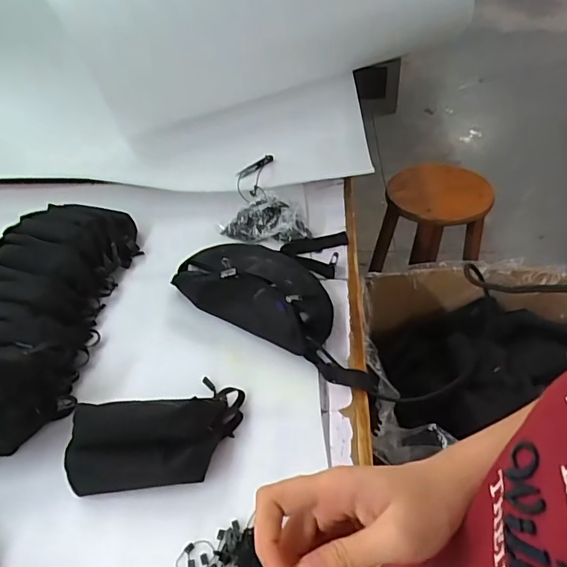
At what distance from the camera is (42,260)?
77.4 centimetres

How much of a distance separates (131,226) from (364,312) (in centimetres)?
51.3

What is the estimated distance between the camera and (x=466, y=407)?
0.905 meters

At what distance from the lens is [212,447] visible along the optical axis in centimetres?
58.7

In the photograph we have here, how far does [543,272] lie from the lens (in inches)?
41.56

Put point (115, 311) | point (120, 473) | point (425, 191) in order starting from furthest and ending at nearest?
point (425, 191), point (115, 311), point (120, 473)

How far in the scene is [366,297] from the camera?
107.3 cm

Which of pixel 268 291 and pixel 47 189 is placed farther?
pixel 47 189

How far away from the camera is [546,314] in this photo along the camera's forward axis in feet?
3.527

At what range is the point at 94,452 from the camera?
0.574m

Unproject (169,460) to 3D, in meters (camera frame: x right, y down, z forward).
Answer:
(-0.135, 0.209, 0.565)

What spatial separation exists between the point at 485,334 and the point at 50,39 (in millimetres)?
1299

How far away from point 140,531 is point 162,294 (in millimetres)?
382

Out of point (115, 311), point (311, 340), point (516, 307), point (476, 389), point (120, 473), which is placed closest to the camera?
point (120, 473)

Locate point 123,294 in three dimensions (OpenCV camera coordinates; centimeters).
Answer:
(-28.0, 1.9, 83.5)

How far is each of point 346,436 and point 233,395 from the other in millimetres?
158

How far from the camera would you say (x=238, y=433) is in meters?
0.623

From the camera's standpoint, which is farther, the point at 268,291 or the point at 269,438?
the point at 268,291

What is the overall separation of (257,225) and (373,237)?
105.7cm

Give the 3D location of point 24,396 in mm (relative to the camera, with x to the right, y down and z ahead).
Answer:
(-329, 143, 605)

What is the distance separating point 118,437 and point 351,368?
324 millimetres

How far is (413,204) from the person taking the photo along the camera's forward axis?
1238mm

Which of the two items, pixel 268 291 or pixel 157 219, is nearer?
pixel 268 291
